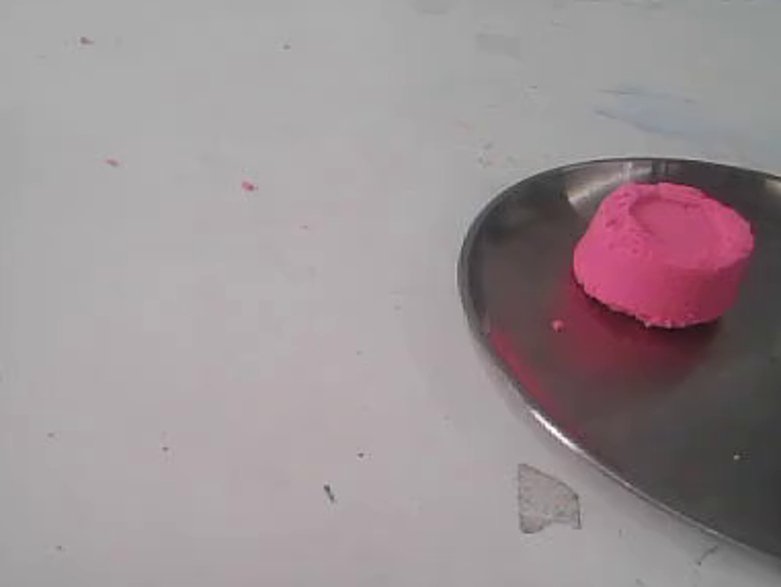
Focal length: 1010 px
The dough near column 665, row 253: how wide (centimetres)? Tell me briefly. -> Around 6.3 cm across.
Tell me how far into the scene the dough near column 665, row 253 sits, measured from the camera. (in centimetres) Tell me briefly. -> I'd estimate 39.8 cm.
